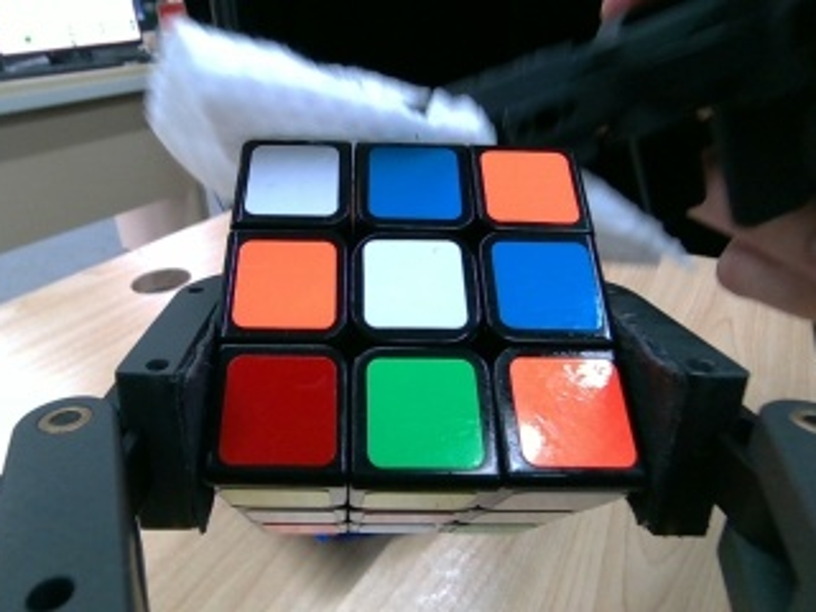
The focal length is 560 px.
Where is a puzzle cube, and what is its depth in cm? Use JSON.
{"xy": [416, 317], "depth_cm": 8.6}
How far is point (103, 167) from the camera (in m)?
1.643
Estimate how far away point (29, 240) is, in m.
1.520
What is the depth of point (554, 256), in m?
0.091
